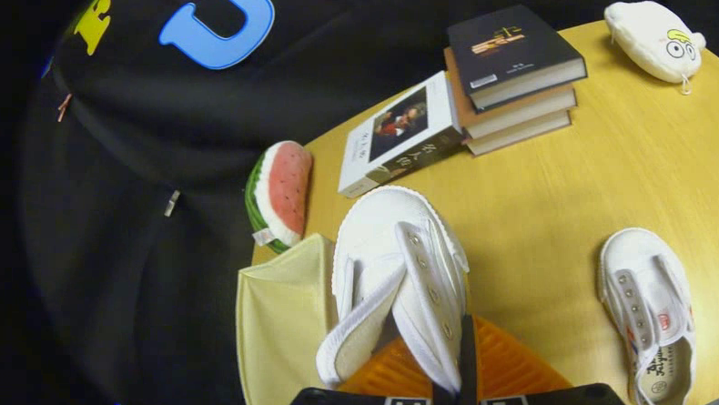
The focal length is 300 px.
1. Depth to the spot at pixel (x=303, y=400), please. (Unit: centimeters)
6.8 cm
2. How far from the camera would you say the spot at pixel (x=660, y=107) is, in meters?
0.240 m
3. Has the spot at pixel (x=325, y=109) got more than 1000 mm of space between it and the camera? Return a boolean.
False
